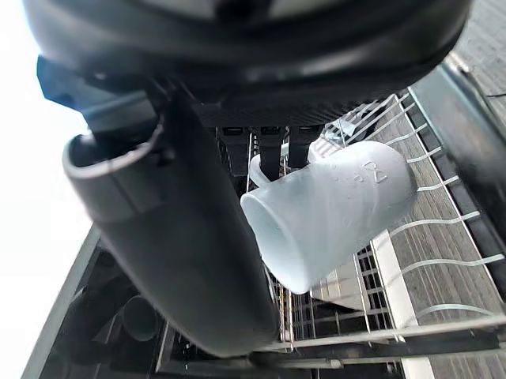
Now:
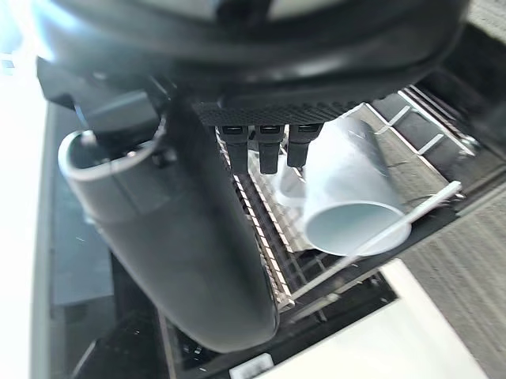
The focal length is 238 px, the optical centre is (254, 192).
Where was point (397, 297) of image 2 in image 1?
out of view
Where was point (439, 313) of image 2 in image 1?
out of view
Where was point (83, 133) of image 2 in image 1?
on the gripper
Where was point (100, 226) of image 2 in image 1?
on the gripper
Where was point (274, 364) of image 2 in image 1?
out of view
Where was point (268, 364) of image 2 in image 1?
out of view
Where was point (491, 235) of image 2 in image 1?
out of view
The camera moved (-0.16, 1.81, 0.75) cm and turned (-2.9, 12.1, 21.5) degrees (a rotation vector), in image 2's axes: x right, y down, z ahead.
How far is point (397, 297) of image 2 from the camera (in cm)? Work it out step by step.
Same point in image 1: out of view, so can't triangulate
Estimated depth ≈ 50.3 cm
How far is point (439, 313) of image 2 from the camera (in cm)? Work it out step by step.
Same point in image 1: out of view, so can't triangulate
Estimated depth ≈ 53.4 cm
